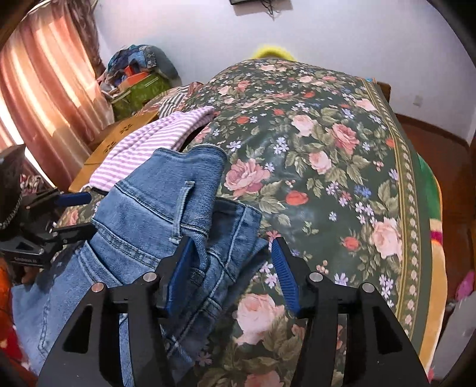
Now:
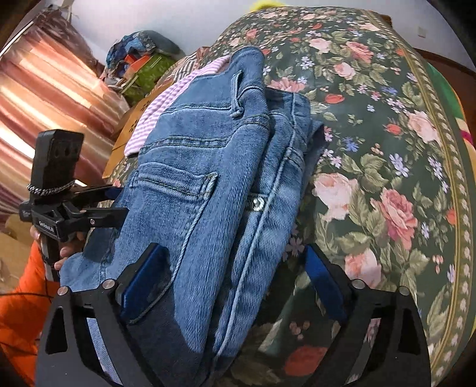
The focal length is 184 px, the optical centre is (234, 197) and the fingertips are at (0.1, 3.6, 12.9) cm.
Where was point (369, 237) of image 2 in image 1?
[277, 361]
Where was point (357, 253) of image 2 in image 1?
[260, 374]
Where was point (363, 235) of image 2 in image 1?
[272, 359]
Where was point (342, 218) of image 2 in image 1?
[254, 344]
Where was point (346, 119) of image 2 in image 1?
[301, 227]
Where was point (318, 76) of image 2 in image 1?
[288, 165]
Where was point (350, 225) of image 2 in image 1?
[260, 350]
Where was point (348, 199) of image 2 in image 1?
[267, 326]
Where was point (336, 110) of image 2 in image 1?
[294, 213]
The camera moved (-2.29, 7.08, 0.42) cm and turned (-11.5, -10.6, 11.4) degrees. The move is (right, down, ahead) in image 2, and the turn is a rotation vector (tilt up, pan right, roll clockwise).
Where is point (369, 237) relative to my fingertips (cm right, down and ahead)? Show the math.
Same point in image 1: (277, 361)
Lens distortion: too large to triangulate
Depth ≈ 11.3 cm
Right of the camera ≈ 10.6 cm
Down from the camera ≈ 3.2 cm
From the fingertips = (right, down, depth) - fingertips = (10.6, 3.2, 11.3) - (0.1, 3.6, 12.9) = (10.5, -0.4, -1.6) cm
Between the fingers? no
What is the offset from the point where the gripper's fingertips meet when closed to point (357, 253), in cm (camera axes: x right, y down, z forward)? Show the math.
Same point in image 1: (260, 374)
Lens distortion: too large to triangulate
Depth ≈ 11.0 cm
Right of the camera ≈ 9.1 cm
Down from the camera ≈ 4.2 cm
From the fingertips = (right, down, depth) - fingertips = (9.1, 4.2, 11.0) - (0.1, 3.6, 12.9) = (9.0, 0.6, -1.9) cm
Between the fingers? no
